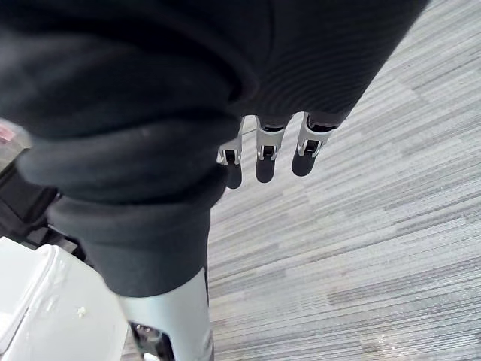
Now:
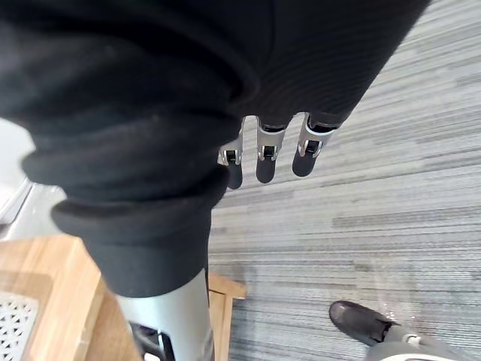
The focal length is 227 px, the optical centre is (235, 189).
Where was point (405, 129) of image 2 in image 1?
[368, 192]
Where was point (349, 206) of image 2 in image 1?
[338, 276]
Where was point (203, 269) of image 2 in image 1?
on the gripper
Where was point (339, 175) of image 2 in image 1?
[321, 245]
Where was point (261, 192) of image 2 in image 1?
[253, 275]
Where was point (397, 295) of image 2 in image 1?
out of view
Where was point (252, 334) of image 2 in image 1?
out of view
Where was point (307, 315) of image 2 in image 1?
out of view
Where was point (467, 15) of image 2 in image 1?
[392, 89]
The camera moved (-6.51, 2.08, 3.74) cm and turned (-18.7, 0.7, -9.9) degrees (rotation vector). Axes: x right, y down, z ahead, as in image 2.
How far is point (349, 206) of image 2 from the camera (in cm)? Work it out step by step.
In image 1: (338, 276)
Lens distortion: small
Corrected for the turn = (338, 276) rotated by (18.7, -0.7, 9.9) degrees = (318, 213)
Shift in x = 318 − 349 = -31 px
Pixels from centre = 318 − 235 = 83 px
Depth = (focal length × move right − pixels from centre × move ahead) / shift = (227 × (-6.51) − 83 × 3.74) / (-31) = (-1477.77 − 310.42) / (-31) = -1788.19 / (-31) = 57.7 cm
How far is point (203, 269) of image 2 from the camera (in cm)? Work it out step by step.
In image 1: it moves with the camera, so can't triangulate
Estimated depth ≈ 7.7 cm
